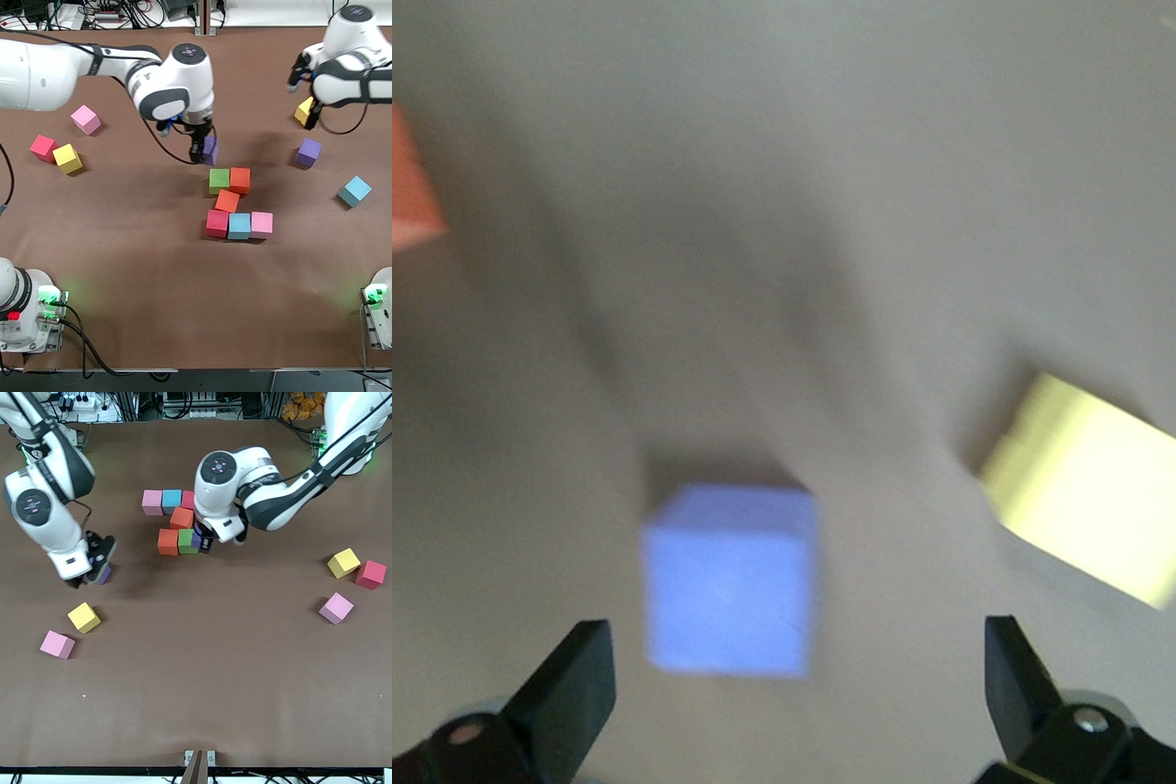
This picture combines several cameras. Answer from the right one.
axial distance tip to the purple block at 728,575 = 0.075 m.
side shift to align with the purple block at 728,575 = Left 0.031 m.
